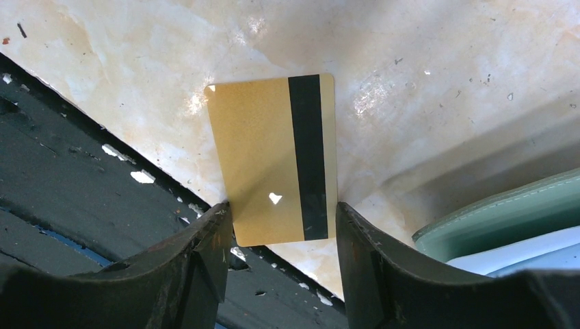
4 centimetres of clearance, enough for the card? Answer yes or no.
No
